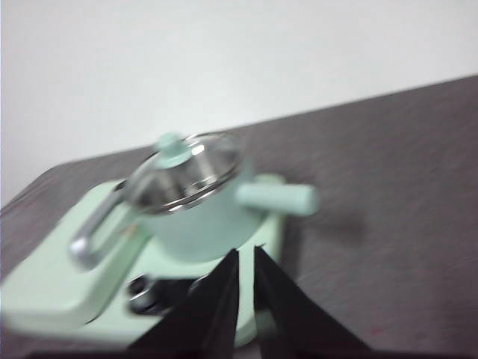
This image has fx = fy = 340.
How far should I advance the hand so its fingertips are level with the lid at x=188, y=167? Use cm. Along the gripper's pointing direction, the lid at x=188, y=167 lies ahead of the fingertips by 27 centimeters.
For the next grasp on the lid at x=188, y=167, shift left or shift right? To center on the lid at x=188, y=167, the arm must translate left.
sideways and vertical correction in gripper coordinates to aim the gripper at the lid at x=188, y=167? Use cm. The sideways and vertical offset from the gripper's axis to the lid at x=188, y=167 is 7 centimeters left and 6 centimeters down.
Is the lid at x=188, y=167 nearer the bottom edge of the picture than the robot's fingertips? No.
